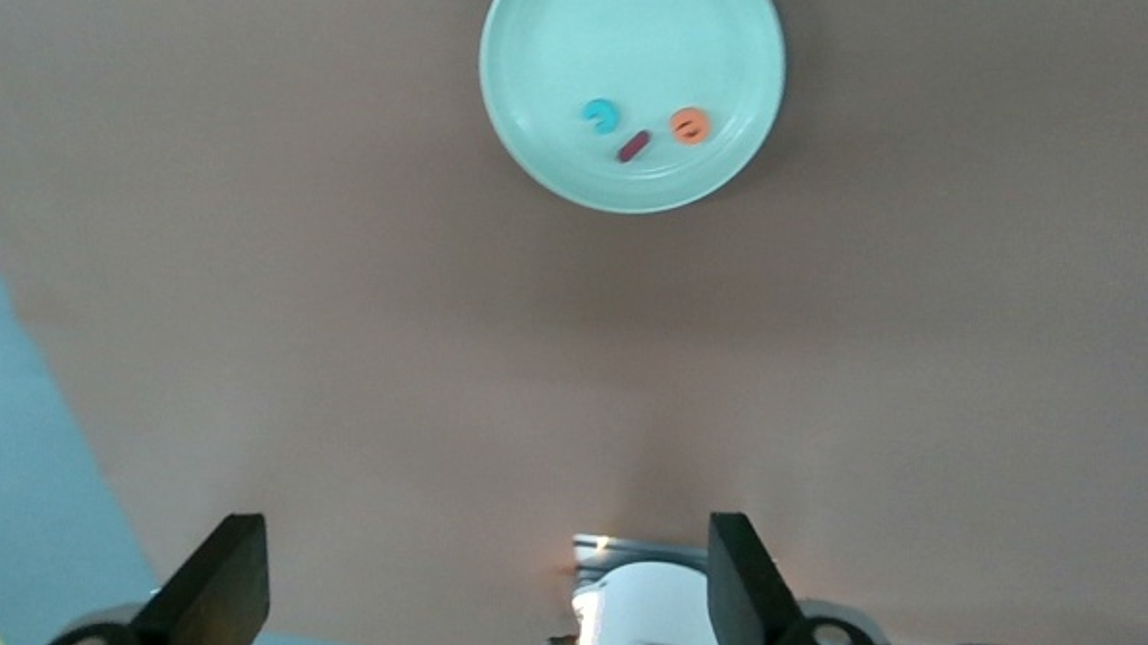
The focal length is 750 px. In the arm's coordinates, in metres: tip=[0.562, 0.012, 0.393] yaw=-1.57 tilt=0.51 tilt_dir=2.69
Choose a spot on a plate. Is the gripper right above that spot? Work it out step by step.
Plate: at (632, 41)
Where the gripper would land: (661, 37)
Offset right in the picture ≈ -0.019 m
Offset up in the picture ≈ -0.004 m
Picture right, in the arm's axes = (cos(yaw), sin(yaw)) = (cos(-1.57), sin(-1.57)) = (0.001, -1.000)
Picture up, in the arm's axes = (-sin(yaw), cos(yaw)) = (1.000, 0.001)
Move = offset right * picture right + offset up * picture up = -0.019 * (0.001, -1.000) + (-0.004) * (1.000, 0.001) = (-0.004, 0.019) m
Goal = tip + move = (0.562, 0.012) + (-0.004, 0.019) = (0.558, 0.031) m
Length of the move = sqrt((-0.004)^2 + 0.019^2) = 0.019 m
Lined up (within 0.02 m)? 0.019 < 0.02, so yes
